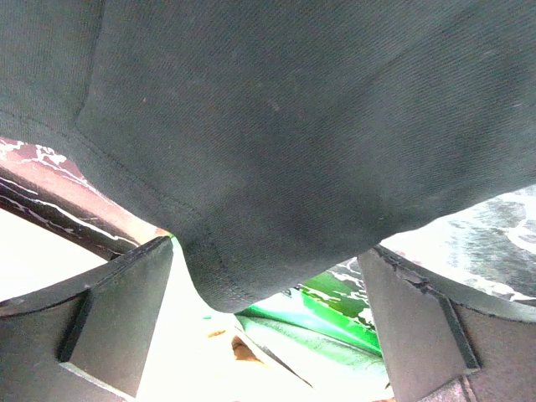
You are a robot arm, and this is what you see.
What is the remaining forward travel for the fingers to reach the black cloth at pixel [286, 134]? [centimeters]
1.2 centimetres.
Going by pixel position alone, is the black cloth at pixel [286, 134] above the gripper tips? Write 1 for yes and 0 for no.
1.
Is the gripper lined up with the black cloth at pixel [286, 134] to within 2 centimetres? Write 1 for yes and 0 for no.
0
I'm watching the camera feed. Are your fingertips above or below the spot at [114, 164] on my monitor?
Below.
